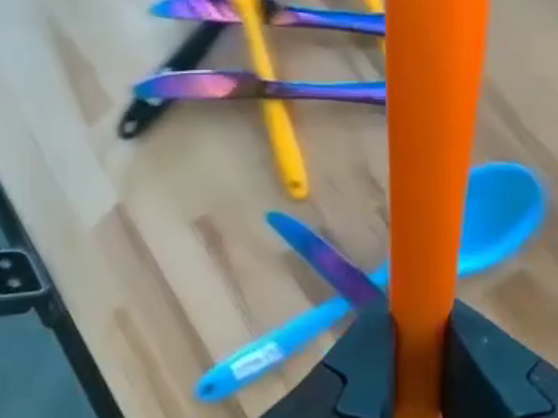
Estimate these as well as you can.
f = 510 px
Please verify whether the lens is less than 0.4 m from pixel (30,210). Nope.
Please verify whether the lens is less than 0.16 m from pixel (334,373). Yep.
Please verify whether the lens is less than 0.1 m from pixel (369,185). Nope.
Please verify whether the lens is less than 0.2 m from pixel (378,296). Nope.
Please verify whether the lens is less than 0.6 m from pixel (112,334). Yep.
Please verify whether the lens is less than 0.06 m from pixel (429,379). Nope.
